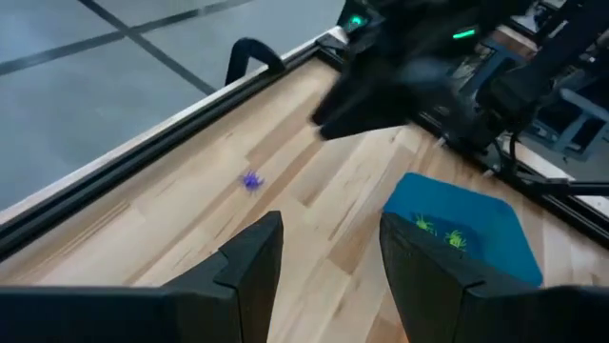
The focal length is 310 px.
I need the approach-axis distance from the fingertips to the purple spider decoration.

28.2 centimetres

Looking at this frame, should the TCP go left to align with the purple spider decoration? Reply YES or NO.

YES

